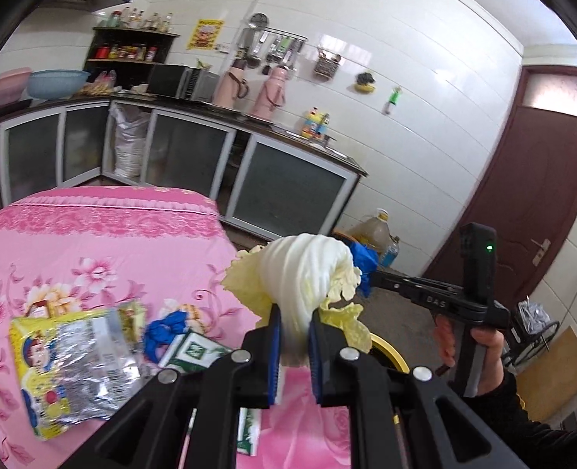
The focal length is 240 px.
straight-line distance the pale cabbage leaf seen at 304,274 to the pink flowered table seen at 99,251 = 46.8 cm
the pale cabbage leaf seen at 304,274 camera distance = 11.9 cm
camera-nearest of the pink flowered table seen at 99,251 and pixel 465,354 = Pixel 465,354
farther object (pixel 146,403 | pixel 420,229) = Pixel 420,229
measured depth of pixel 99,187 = 53.7 cm
